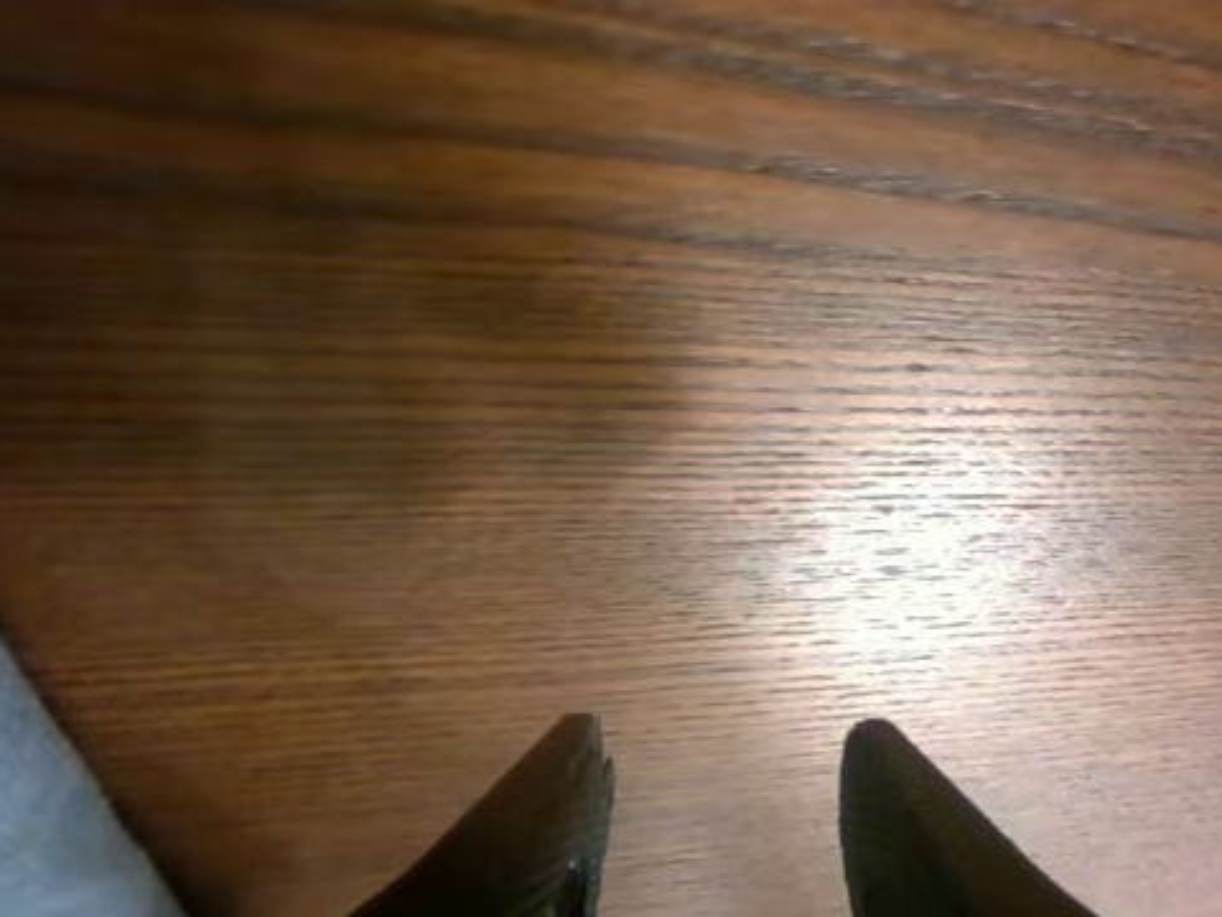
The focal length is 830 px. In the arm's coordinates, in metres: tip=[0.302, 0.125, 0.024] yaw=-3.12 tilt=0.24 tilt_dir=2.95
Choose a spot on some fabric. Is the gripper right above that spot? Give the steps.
Fabric: at (24, 849)
Going straight down, the gripper lands at: (667, 588)
Gap right in the image ≈ -0.094 m
Gap up in the image ≈ -0.027 m
Image right, in the arm's axes = (cos(yaw), sin(yaw)) = (cos(-3.12), sin(-3.12)) = (-1.000, -0.022)
Image up, in the arm's axes = (-sin(yaw), cos(yaw)) = (0.022, -1.000)
Move = gap right × image right + gap up × image up = -0.094 × (-1.000, -0.022) + (-0.027) × (0.022, -1.000) = (0.093, 0.029) m
Goal = tip + move = (0.302, 0.125) + (0.093, 0.029) = (0.395, 0.154) m
Distance to move = √(0.093² + 0.029²) = 0.097 m
Lined up (within 0.02 m)? 0.097 ≥ 0.02, so no
